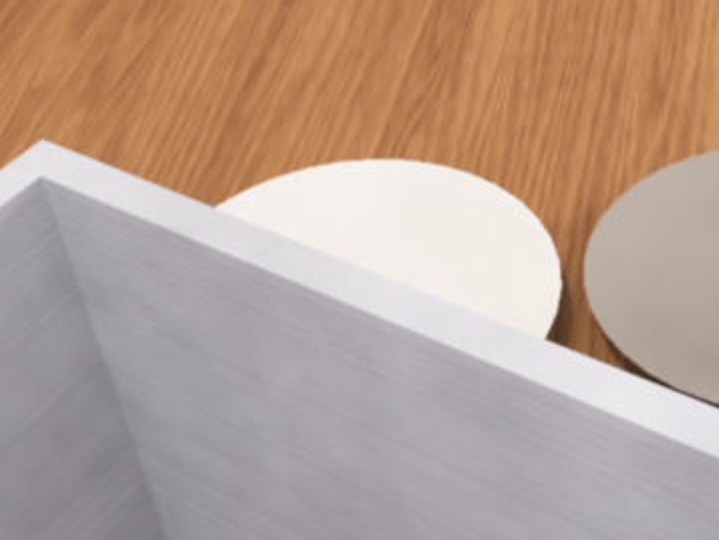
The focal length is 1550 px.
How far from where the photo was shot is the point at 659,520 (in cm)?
37.0

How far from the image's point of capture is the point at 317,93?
2.828 feet

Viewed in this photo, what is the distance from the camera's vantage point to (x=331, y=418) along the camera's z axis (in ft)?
1.44

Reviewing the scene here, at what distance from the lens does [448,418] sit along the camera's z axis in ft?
1.31

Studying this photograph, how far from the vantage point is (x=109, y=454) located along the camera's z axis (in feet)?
1.72

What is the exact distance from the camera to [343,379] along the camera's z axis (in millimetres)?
421

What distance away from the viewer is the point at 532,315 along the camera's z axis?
0.68m
